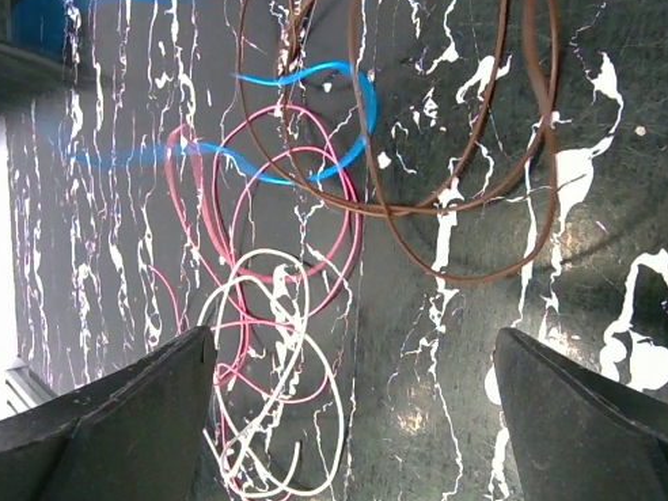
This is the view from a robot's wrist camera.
Give the range difference of pixel (x=129, y=289) relative to pixel (x=391, y=397). Tell me briefly.
Measured from the camera, pixel (x=129, y=289) sits behind pixel (x=391, y=397) by 19.3 cm.
Give the range difference of pixel (x=420, y=46) relative to pixel (x=604, y=151). Tell me briefly.
Measured from the camera, pixel (x=420, y=46) sits behind pixel (x=604, y=151) by 4.8 cm.
Give the range difference of pixel (x=91, y=247) relative to pixel (x=315, y=315). Tell me briefly.
Measured from the camera, pixel (x=91, y=247) sits behind pixel (x=315, y=315) by 21.1 cm.
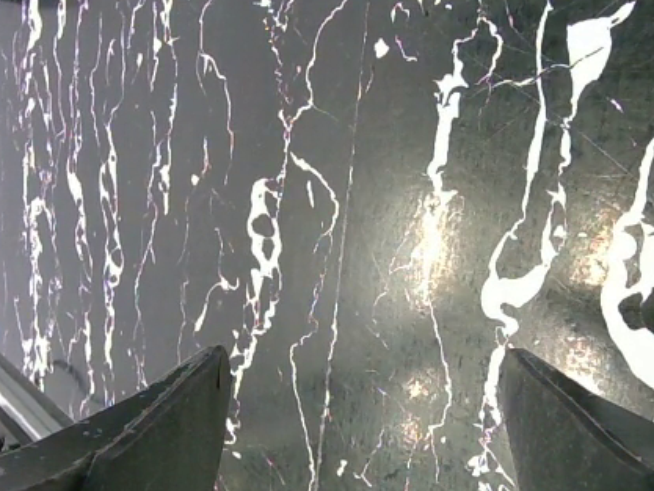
Give the range difference of pixel (x=245, y=482) relative to pixel (x=466, y=201). Tell me briefly.
Measured from the camera, pixel (x=245, y=482) sits behind pixel (x=466, y=201) by 10.1 cm.
Give the range difference of pixel (x=94, y=69) relative to pixel (x=523, y=58). Tell me briefly.
Measured from the camera, pixel (x=94, y=69) sits behind pixel (x=523, y=58) by 22.4 cm.
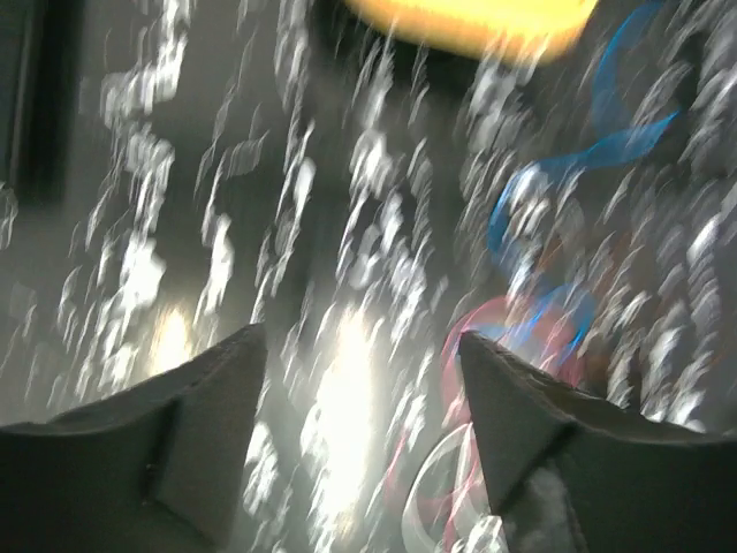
Give the range difference of pixel (x=392, y=47) relative to pixel (x=74, y=315). Tell me briefly.
Measured from the camera, pixel (x=392, y=47) sits behind pixel (x=74, y=315) by 5.3 cm.
